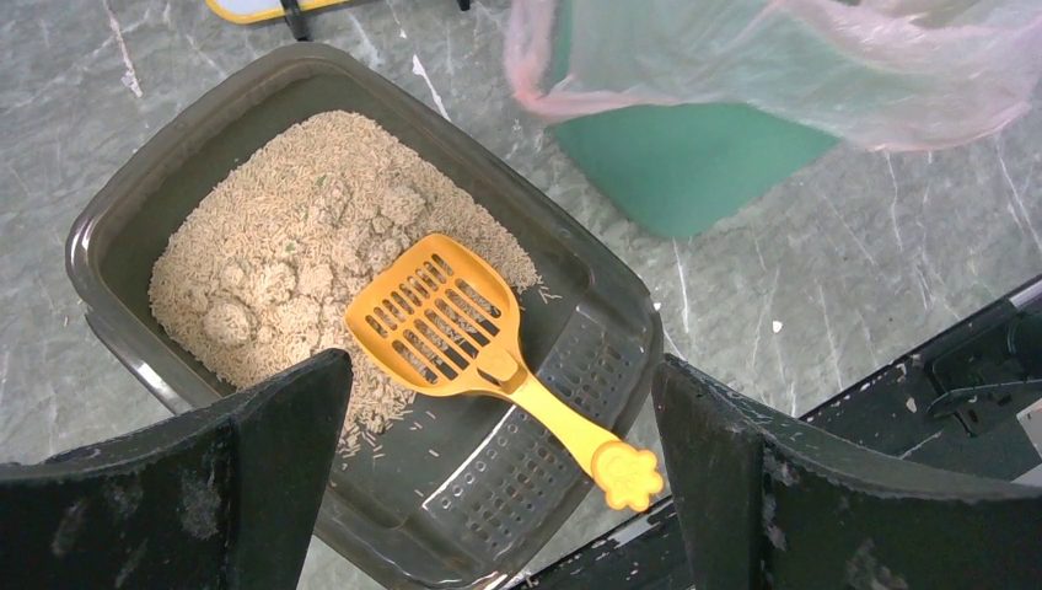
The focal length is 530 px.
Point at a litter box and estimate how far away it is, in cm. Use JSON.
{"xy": [116, 203], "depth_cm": 30.1}
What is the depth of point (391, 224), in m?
0.413
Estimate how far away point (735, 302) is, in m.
0.450
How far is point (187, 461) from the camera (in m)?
0.077
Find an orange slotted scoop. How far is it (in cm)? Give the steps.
Pixel: (435, 322)
Opposite edges: (387, 268), (627, 508)
Span in pixels = √((627 - 387)² + (508 - 268)²) = 339 px
Actual span ≈ 23.3 cm
Depth = focal length × actual span / span in pixels = 530 × 23.3 / 339 = 36.4 cm
